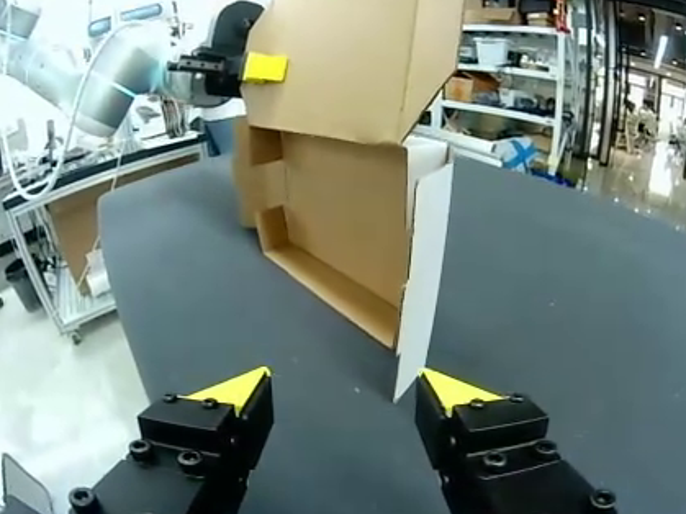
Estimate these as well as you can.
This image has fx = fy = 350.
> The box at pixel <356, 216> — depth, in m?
0.279 m
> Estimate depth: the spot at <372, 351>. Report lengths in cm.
23.8 cm
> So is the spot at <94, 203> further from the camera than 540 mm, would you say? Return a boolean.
True
